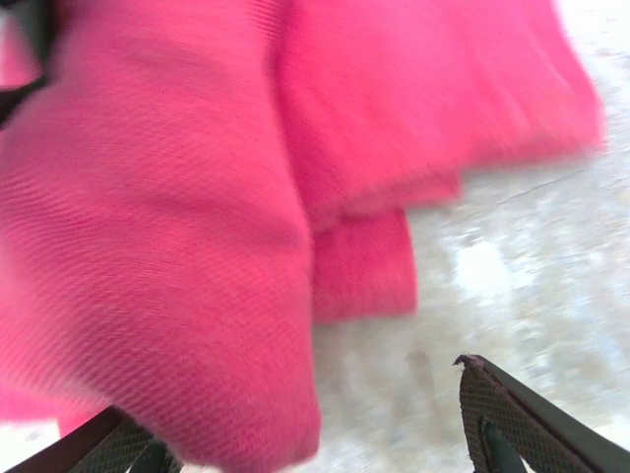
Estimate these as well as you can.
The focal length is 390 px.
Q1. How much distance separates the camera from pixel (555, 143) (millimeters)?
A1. 121

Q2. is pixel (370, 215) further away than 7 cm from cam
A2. Yes.

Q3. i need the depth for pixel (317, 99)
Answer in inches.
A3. 4.7

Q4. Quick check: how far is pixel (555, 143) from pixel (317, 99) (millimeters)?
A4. 77

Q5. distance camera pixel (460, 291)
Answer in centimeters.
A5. 12.3

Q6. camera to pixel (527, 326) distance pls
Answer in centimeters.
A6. 11.9

